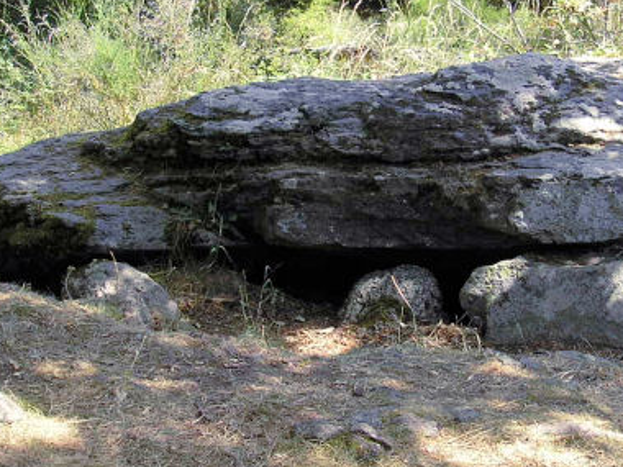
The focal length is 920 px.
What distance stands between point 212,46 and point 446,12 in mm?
2964

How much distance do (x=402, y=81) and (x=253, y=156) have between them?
33.9 inches

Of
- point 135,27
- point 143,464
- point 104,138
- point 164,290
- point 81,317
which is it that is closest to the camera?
point 143,464

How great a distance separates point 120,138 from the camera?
16.8 ft

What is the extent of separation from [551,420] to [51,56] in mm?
5328

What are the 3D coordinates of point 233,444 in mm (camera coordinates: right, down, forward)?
(-217, 597, 2633)

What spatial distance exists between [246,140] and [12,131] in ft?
9.94

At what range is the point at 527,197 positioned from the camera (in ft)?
13.2

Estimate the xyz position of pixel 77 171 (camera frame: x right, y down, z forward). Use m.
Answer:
(-1.24, -0.33, 4.98)

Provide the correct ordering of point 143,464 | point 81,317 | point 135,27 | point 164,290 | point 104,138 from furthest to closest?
point 135,27
point 104,138
point 164,290
point 81,317
point 143,464

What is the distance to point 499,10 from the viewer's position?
30.9ft

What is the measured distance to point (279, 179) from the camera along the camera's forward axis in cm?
437

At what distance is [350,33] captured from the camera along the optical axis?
27.8 ft

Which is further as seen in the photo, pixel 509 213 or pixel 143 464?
pixel 509 213

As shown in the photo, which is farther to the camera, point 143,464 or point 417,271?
point 417,271

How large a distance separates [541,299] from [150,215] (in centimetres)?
197

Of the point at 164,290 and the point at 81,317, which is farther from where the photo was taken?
the point at 164,290

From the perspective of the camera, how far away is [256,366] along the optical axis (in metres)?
3.31

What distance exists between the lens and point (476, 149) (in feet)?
13.7

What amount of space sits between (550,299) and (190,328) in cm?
155

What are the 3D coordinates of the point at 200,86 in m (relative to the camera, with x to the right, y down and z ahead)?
(-0.78, -1.05, 6.57)

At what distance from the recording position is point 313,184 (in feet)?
14.1

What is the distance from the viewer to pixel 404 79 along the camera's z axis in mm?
4674
